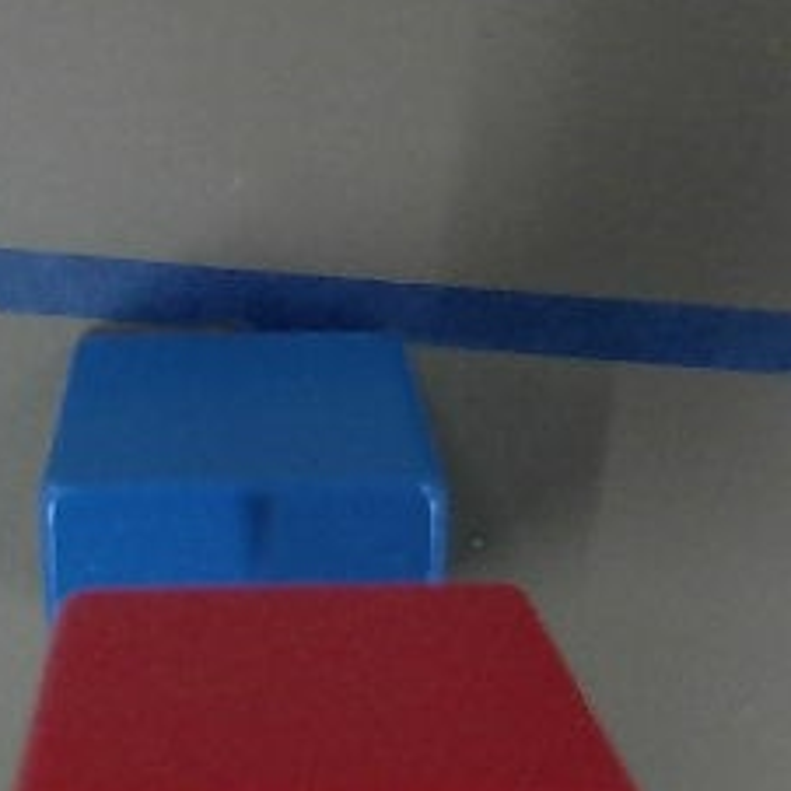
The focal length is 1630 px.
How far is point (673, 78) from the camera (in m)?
0.222
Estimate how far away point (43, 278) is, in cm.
23.5
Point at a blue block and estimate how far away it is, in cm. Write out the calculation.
Position in the image: (222, 460)
Edges: (47, 474), (430, 443)
Size in the image = √((430 − 47)² + (474 − 443)²) = 384 px
Actual size ≈ 4.8 cm
Depth = focal length × actual size / size in the image = 1630 × 4.8 / 384 = 20.4 cm
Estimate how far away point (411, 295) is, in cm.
23.5
